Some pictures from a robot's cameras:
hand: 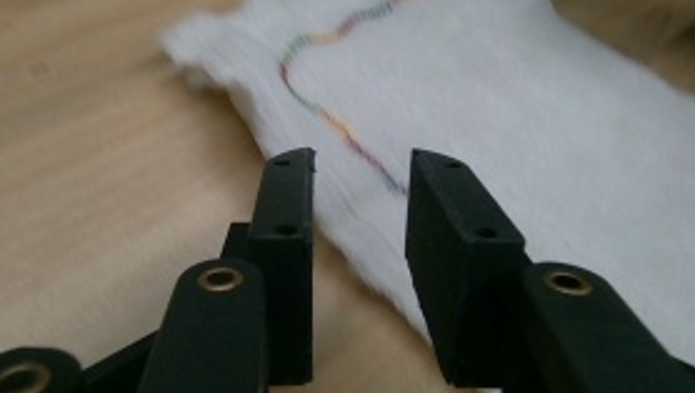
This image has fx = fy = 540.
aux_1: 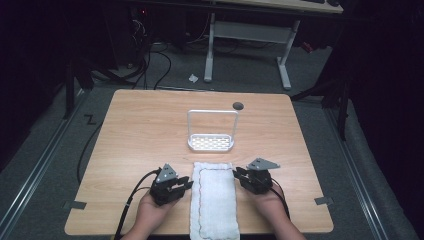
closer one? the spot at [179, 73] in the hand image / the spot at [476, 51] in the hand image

The spot at [179, 73] in the hand image is the nearer one.

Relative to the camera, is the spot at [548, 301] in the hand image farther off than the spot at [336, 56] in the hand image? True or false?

False.

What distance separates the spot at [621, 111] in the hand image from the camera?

I'd estimate 19.3 centimeters.

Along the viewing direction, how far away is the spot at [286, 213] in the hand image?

I'd estimate 7.8 centimeters.

